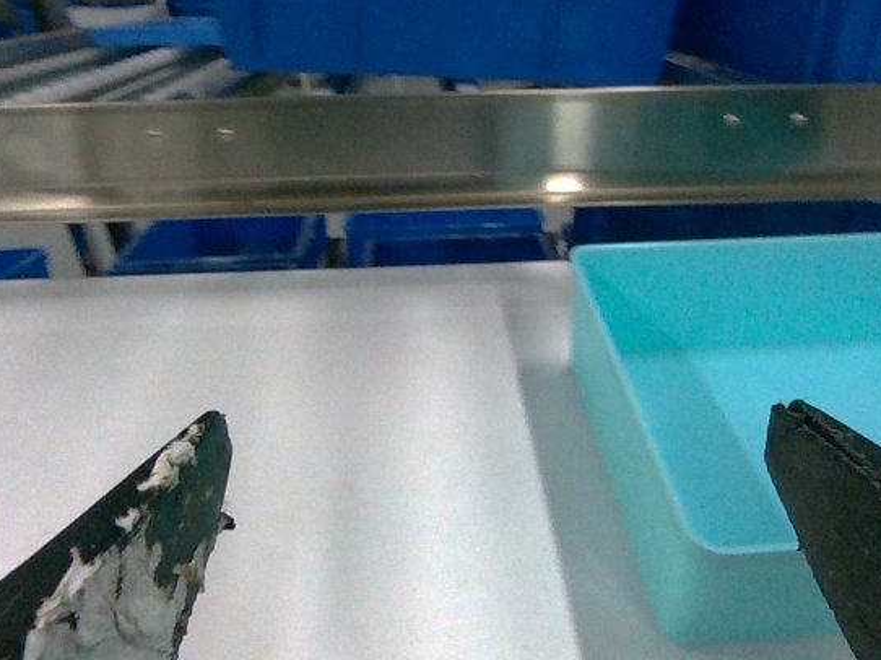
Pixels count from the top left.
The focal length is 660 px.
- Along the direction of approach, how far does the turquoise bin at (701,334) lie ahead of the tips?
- 33.6 cm
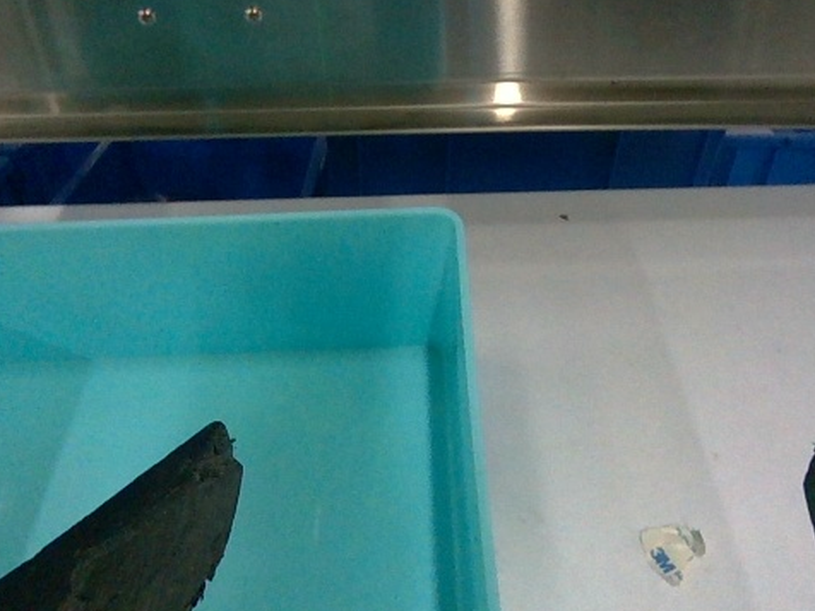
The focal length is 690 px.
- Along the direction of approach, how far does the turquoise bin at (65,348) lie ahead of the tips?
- 23.2 cm
